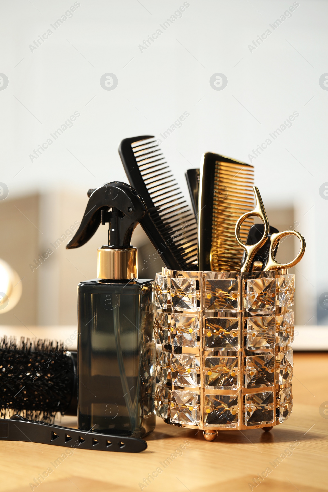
physical length of the black trigger sprayer head = 65 mm
width across the gold scissors = 57 mm
width (the gold comb at pixel 222,211) = 37 mm
depth of the black trigger sprayer head = 443 mm
